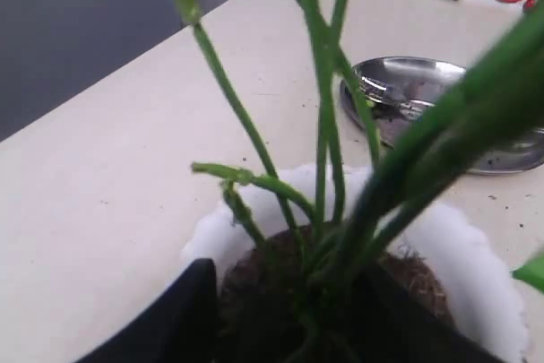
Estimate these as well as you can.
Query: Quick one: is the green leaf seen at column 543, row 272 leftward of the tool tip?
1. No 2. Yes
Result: 1.
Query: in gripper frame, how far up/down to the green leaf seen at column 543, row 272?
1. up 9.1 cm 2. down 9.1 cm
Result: 2.
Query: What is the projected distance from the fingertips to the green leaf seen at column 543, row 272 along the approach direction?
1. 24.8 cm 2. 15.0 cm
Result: 2.
